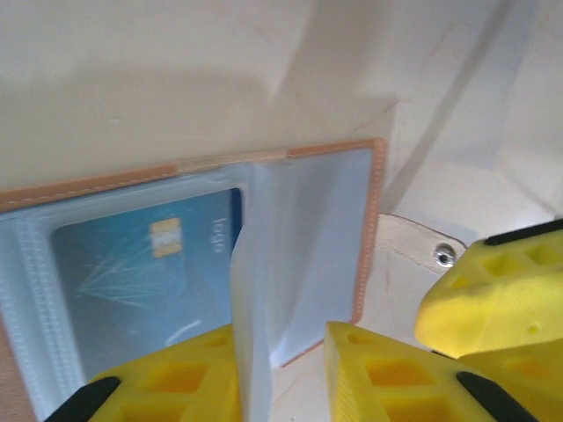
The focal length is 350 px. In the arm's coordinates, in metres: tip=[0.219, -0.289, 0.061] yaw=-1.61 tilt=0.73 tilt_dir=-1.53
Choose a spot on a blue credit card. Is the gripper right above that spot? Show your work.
Blue credit card: pixel (141, 272)
Where the gripper would land: (221, 286)
Error right in the image ≈ -0.025 m
Error up in the image ≈ 0.016 m
Image right, in the arm's axes = (cos(yaw), sin(yaw)) = (cos(-1.61), sin(-1.61)) = (-0.039, -0.999)
Image up, in the arm's axes = (-sin(yaw), cos(yaw)) = (0.999, -0.039)
Move = error right × image right + error up × image up = -0.025 × (-0.039, -0.999) + 0.016 × (0.999, -0.039) = (0.017, 0.024) m
New position = tip + move = (0.219, -0.289) + (0.017, 0.024) = (0.236, -0.265) m
Distance to move = √(0.017² + 0.024²) = 0.029 m
Lined up (within 0.02 m)? 0.029 ≥ 0.02, so no
